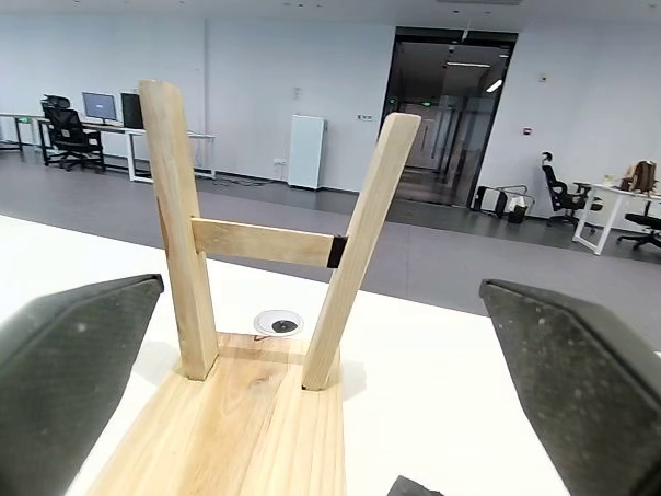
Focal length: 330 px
Give me the range from the camera to the standing legs at (177, 222). Answer in a sentence.
Answer: The range from the camera to the standing legs at (177, 222) is 23.9 centimeters.
I'd like the distance from the camera to point (543, 336). Answer in a sentence.
Answer: Looking through the camera, point (543, 336) is about 7.0 centimeters away.
Is the gap between the camera and point (211, 320) smaller than 10 centimeters? Yes or no?
Answer: No.
i need the depth for point (206, 315)
Answer in a sentence.
Answer: Looking through the camera, point (206, 315) is about 26.3 centimeters away.
Distance, the standing legs at (177, 222) to point (206, 315)? Answer in a sentence.
Answer: The distance of the standing legs at (177, 222) from point (206, 315) is about 7.7 centimeters.
How far is point (543, 336) located from point (211, 320)? Answer in a sentence.
Answer: A straight line from point (543, 336) to point (211, 320) would be 25.2 centimeters long.
Camera-to-point (331, 442) range? Answer in a sentence.
Answer: The distance between the lens and point (331, 442) is 22.4 centimeters.
In terms of depth, which comes first from the camera: point (66, 472) or point (279, 286)? Answer in a sentence.
Answer: Comparing point (66, 472) and point (279, 286), the smaller distance from the camera belongs to point (66, 472).
